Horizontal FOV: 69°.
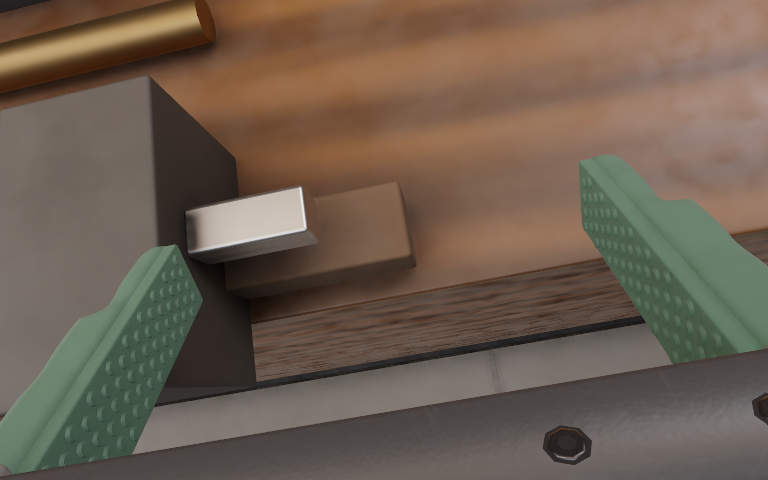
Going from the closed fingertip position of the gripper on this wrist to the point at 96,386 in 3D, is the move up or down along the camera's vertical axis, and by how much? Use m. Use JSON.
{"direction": "down", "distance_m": 0.030}

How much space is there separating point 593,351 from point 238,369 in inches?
35.57

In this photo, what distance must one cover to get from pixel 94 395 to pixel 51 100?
16.1 cm

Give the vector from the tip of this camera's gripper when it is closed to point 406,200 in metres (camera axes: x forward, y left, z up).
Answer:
(0.125, -0.013, 0.018)

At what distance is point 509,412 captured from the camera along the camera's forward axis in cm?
6.2

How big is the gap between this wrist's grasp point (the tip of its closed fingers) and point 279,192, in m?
0.08

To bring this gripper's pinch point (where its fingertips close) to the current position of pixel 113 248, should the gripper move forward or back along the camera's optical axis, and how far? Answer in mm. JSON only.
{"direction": "forward", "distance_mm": 48}

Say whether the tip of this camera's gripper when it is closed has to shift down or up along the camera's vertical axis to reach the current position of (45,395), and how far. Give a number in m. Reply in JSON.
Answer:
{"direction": "down", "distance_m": 0.031}

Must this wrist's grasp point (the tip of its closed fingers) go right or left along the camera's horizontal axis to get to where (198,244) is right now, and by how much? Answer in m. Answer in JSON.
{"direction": "left", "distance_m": 0.071}

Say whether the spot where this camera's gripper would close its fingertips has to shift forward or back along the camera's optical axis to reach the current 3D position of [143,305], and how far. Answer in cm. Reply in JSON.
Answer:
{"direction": "back", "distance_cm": 2.2}

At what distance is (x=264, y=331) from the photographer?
44.1 cm

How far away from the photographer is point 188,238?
21.9 cm

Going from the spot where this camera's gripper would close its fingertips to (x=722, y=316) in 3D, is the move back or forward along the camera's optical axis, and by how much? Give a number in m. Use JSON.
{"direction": "back", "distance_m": 0.068}

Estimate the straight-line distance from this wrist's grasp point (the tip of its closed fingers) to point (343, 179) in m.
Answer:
0.14

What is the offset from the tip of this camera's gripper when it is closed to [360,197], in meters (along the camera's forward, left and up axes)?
(0.099, 0.009, 0.018)

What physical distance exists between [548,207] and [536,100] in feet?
0.18

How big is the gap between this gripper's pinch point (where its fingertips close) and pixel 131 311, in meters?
0.06

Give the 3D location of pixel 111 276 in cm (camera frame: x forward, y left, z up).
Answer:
(19.8, 9.6, -1.3)

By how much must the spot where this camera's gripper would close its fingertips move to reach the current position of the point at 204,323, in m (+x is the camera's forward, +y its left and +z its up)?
(0.070, 0.070, -0.035)

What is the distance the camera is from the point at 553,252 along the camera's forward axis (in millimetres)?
261
